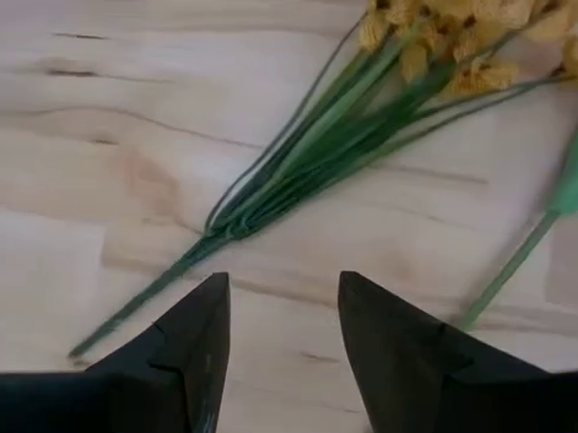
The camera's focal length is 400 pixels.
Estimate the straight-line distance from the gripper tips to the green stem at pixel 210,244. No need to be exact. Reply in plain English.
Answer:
The gap from the gripper tips to the green stem at pixel 210,244 is around 4 in.
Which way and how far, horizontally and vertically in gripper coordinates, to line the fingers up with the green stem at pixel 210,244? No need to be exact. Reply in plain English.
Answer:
The in-plane displacement from the gripper axis to the green stem at pixel 210,244 amounts to 1 in to the left and 1 in down.
